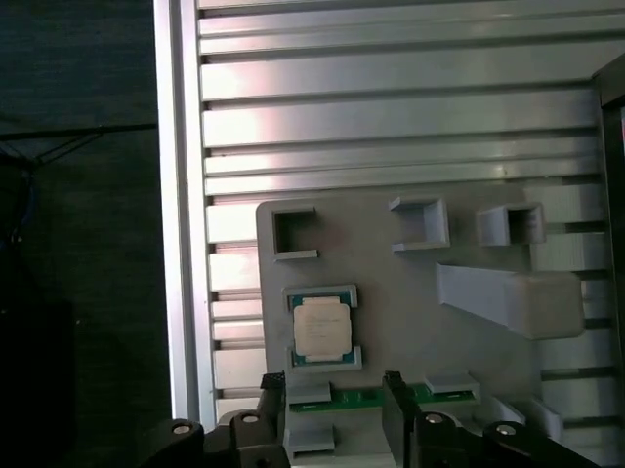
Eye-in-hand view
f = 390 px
Tell me which of the point at (516, 373) and the point at (127, 373) sits nearer to the lens. The point at (516, 373)
Tell me the distance between the camera and the point at (341, 361). (in centimetres) Roughly 30 cm
Give me the direct distance from the point at (341, 361) to the point at (40, 302). (in centimetres) Roughly 121 cm
Which would the camera see as farther away: the point at (55, 101) or the point at (573, 131)? The point at (55, 101)
Give me the depth of the point at (40, 302). (in centimetres) Roughly 116 cm
Now find how far the point at (105, 182) is from the point at (516, 373). (in centimetres) Roughly 122 cm
Checking: how far is the point at (105, 182) from my camera right now, in centimetres? Roughly 119 cm
